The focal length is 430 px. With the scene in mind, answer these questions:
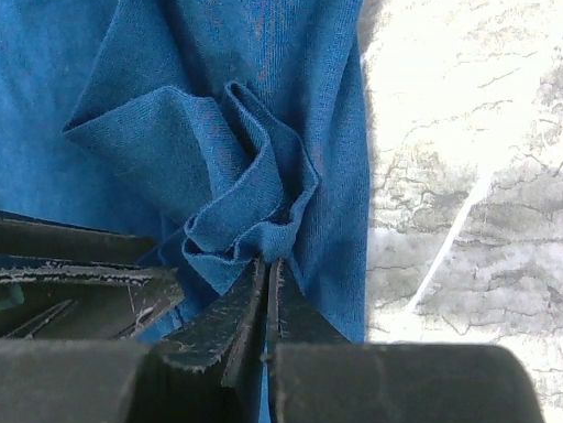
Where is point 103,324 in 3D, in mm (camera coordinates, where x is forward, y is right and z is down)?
(135, -56, 35)

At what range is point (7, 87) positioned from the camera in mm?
182

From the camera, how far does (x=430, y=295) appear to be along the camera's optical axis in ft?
0.49

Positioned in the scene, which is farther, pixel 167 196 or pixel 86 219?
pixel 86 219

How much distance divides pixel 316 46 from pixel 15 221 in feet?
0.36

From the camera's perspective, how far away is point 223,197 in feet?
0.42

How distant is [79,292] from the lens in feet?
0.42

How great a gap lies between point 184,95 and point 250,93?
2.0 centimetres

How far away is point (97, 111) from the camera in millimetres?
150

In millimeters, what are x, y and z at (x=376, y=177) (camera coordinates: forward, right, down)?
(144, 32, -11)

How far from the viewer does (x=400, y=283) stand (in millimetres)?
153

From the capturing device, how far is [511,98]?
4.89 inches

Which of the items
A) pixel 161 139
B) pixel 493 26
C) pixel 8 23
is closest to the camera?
pixel 493 26

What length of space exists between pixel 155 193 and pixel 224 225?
0.04 meters

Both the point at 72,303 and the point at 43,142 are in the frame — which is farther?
the point at 43,142

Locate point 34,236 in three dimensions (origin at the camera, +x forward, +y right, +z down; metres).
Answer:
(0.143, -0.082, 0.008)

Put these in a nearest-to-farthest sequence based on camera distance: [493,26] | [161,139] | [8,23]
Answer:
[493,26] < [161,139] < [8,23]

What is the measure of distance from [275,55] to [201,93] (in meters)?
0.04

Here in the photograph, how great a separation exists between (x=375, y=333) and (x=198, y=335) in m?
0.10

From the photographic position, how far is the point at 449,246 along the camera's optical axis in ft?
0.47

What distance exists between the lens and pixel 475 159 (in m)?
0.13

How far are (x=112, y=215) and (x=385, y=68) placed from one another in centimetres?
12.6

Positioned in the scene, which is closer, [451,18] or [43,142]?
[451,18]
